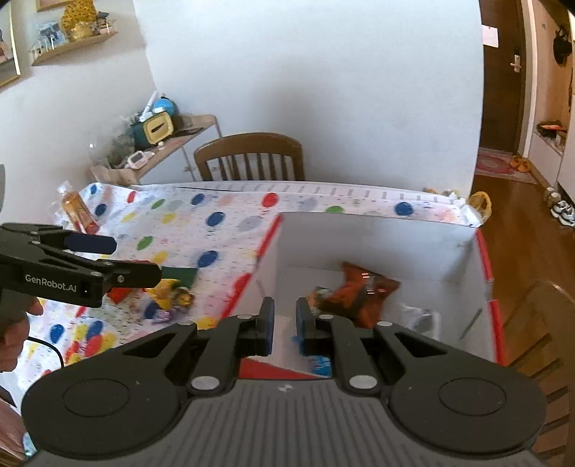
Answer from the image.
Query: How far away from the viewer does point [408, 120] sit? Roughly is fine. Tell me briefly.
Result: Depth: 968 millimetres.
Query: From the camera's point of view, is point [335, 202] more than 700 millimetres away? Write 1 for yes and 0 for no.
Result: 0
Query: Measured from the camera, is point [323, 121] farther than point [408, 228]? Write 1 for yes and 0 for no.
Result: 1
